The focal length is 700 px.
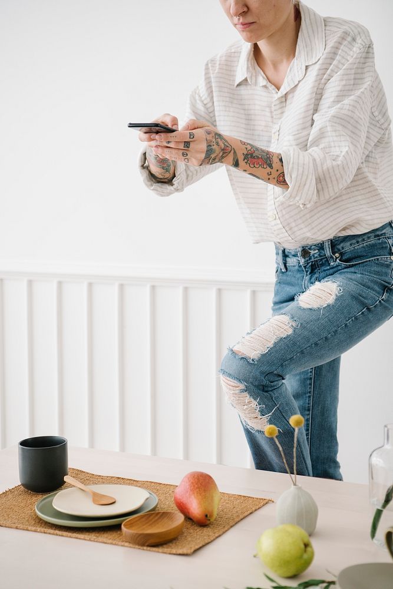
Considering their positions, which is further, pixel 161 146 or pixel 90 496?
pixel 161 146

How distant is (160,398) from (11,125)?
3.66ft

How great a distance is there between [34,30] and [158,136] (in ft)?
4.38

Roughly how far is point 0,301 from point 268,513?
68.9 inches

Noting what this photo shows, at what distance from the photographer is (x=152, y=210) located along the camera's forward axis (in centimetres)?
233

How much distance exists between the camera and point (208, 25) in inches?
86.4

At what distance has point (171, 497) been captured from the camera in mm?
1130

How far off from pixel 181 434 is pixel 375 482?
4.74ft

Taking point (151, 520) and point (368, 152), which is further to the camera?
point (368, 152)

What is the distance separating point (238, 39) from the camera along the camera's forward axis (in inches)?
84.7

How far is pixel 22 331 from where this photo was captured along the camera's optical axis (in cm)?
257

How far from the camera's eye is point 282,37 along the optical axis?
64.4 inches

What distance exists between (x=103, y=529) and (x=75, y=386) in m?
1.54

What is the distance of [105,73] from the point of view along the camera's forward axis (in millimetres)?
2354

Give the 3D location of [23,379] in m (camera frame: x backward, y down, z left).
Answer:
(-2.60, 0.32, 0.65)

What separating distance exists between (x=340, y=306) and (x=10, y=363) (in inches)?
60.2

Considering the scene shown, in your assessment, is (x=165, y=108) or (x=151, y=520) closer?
(x=151, y=520)

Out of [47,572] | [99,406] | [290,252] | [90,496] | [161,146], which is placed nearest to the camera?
[47,572]

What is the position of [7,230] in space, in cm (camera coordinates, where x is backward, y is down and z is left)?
(-255, -24, 69)

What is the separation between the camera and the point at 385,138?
161 cm

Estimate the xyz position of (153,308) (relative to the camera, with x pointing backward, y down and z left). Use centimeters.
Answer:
(-235, 5, 14)

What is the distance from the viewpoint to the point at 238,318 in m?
2.24

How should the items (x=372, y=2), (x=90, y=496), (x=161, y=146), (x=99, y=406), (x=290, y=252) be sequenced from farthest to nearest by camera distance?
1. (x=99, y=406)
2. (x=372, y=2)
3. (x=290, y=252)
4. (x=161, y=146)
5. (x=90, y=496)
